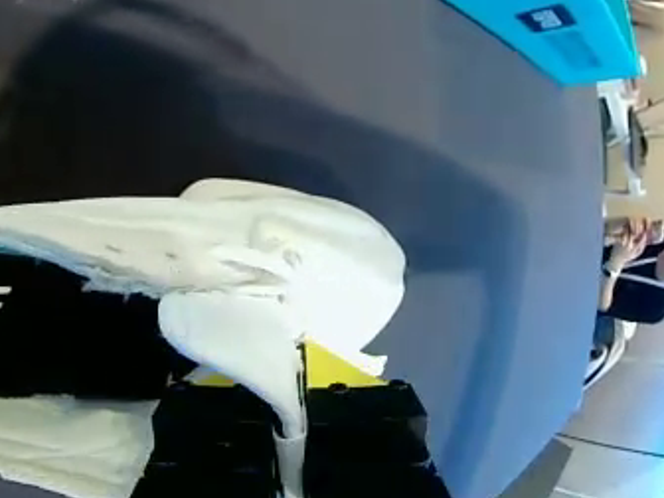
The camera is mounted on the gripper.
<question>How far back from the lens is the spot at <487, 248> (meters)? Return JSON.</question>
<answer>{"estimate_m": 0.399}</answer>
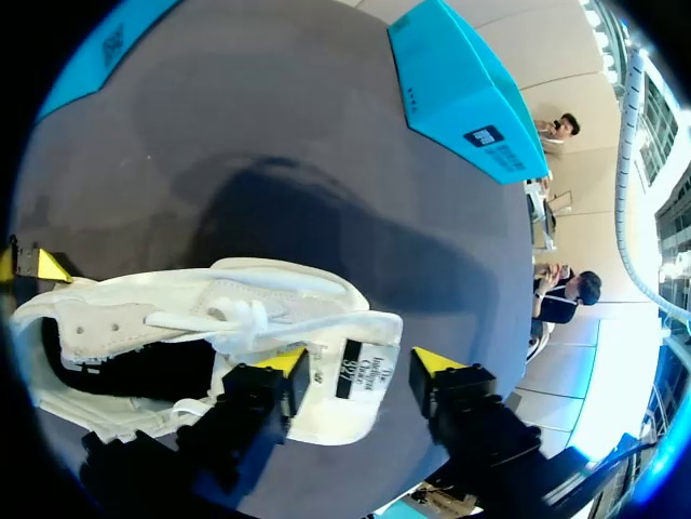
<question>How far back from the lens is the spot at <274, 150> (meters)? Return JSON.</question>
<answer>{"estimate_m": 0.173}</answer>
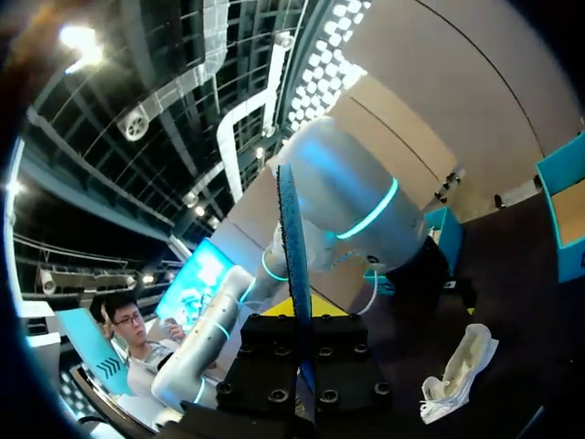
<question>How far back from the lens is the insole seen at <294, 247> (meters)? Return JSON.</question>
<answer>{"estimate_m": 0.085}</answer>
